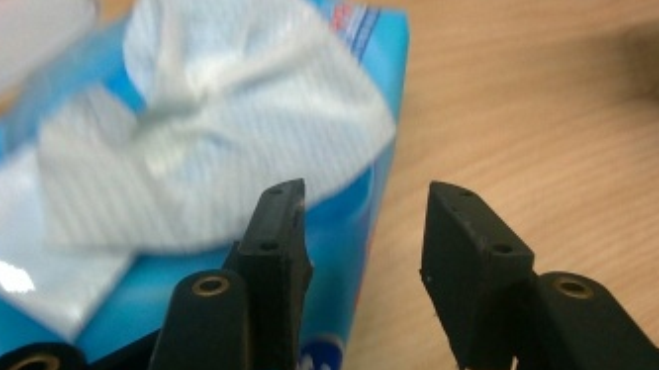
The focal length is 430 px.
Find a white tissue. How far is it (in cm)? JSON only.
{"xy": [266, 115], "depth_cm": 14.2}
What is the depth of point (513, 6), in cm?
30.5
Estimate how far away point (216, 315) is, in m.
0.064
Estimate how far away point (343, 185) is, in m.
0.139
